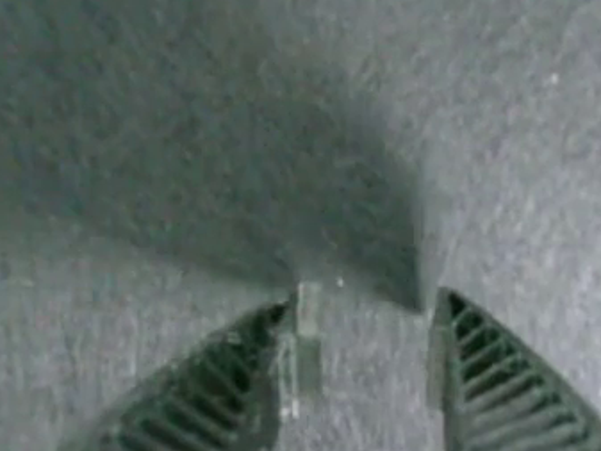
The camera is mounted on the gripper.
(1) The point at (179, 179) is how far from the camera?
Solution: About 13.1 centimeters
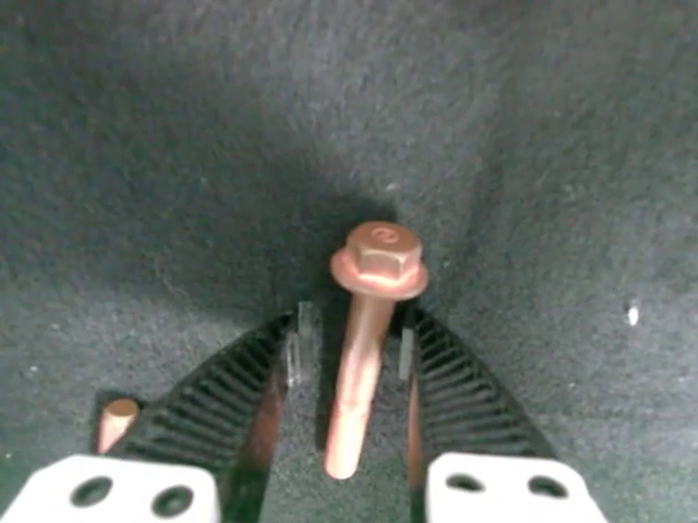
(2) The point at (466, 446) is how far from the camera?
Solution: About 8.2 centimeters
